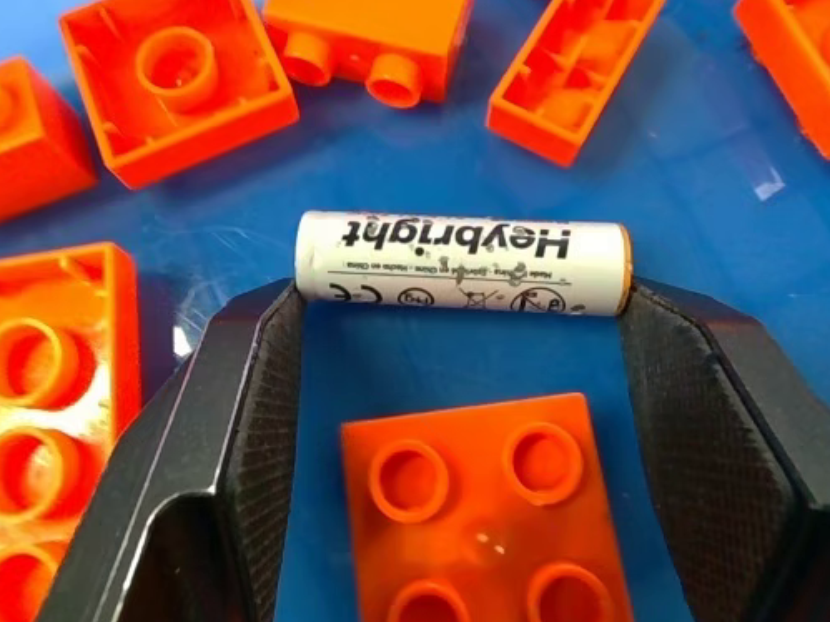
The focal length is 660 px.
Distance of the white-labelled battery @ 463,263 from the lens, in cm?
About 9.9 cm
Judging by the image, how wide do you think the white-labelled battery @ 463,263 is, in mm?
About 14 mm
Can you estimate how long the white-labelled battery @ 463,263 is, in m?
About 0.050 m
